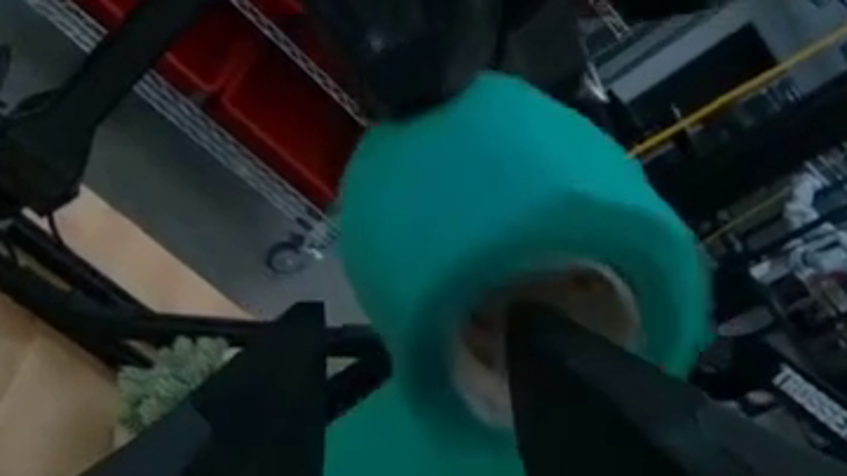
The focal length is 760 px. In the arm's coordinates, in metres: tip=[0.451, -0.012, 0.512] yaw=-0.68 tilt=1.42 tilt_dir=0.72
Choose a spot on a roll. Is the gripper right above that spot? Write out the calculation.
Roll: pixel (496, 195)
Spot straight below the gripper: below the image
Gap right in the image ≈ 0.001 m
Gap up in the image ≈ 0.019 m
Image right, in the arm's axes = (cos(yaw), sin(yaw)) = (cos(-0.68), sin(-0.68)) = (0.778, -0.629)
Image up, in the arm's axes = (-sin(yaw), cos(yaw)) = (0.629, 0.778)
Move = gap right × image right + gap up × image up = 0.001 × (0.778, -0.629) + 0.019 × (0.629, 0.778) = (0.013, 0.014) m
Target = tip + move = (0.451, -0.012) + (0.013, 0.014) = (0.464, 0.002) m
Distance to move = √(0.013² + 0.014²) = 0.019 m
Lined up (within 0.02 m)? 0.019 < 0.02, so yes
